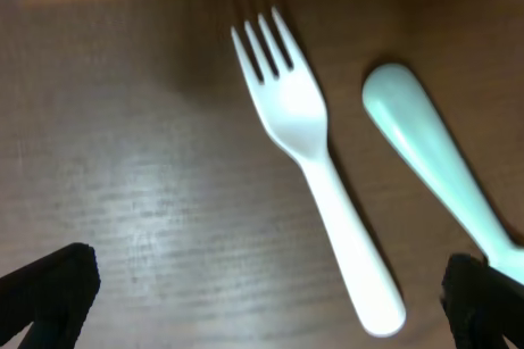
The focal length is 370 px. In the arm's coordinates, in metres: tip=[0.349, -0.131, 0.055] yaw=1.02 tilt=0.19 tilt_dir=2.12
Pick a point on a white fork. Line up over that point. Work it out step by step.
White fork: pixel (307, 156)
Going straight down, the gripper lands at: (254, 181)
Error right in the image ≈ 0.022 m
Error up in the image ≈ 0.011 m
Image right, in the arm's axes = (cos(yaw), sin(yaw)) = (cos(1.02), sin(1.02)) = (0.523, 0.852)
Image up, in the arm's axes = (-sin(yaw), cos(yaw)) = (-0.852, 0.523)
Move = error right · image right + error up · image up = 0.022 · (0.523, 0.852) + 0.011 · (-0.852, 0.523) = (0.002, 0.024) m
Goal = tip + move = (0.349, -0.131) + (0.002, 0.024) = (0.351, -0.107) m
Length of the move = √(0.002² + 0.024²) = 0.024 m
Already lined up (within 0.02 m)? 0.024 ≥ 0.02, so no
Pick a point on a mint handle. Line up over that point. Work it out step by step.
Mint handle: pixel (441, 177)
Going straight down, the gripper lands at: (254, 181)
Error right in the image ≈ 0.083 m
Error up in the image ≈ 0.001 m
Image right, in the arm's axes = (cos(yaw), sin(yaw)) = (cos(1.02), sin(1.02)) = (0.523, 0.852)
Image up, in the arm's axes = (-sin(yaw), cos(yaw)) = (-0.852, 0.523)
Move = error right · image right + error up · image up = 0.083 · (0.523, 0.852) + 0.001 · (-0.852, 0.523) = (0.043, 0.071) m
Goal = tip + move = (0.349, -0.131) + (0.043, 0.071) = (0.392, -0.060) m
Length of the move = √(0.043² + 0.071²) = 0.083 m
Already lined up (within 0.02 m)? 0.083 ≥ 0.02, so no
